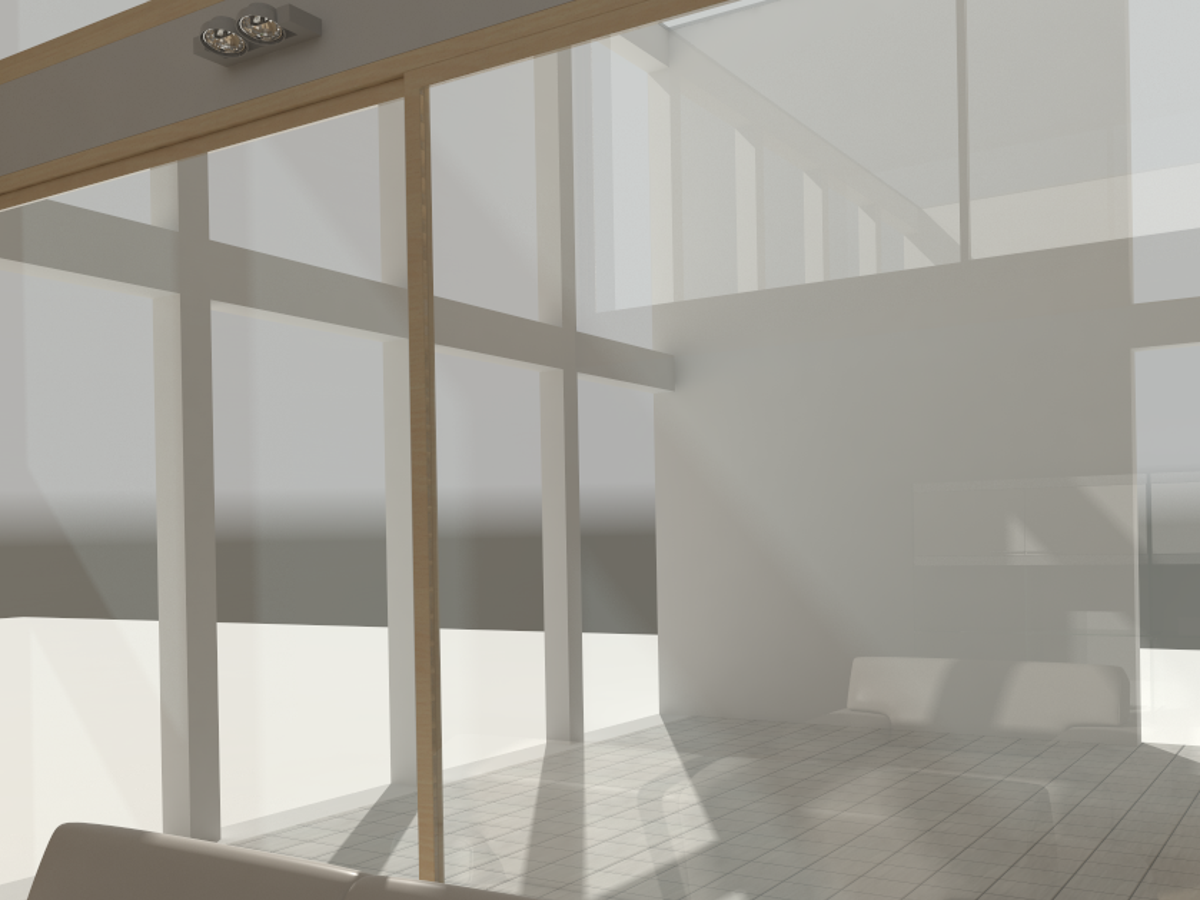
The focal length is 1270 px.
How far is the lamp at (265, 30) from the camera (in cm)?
340.8
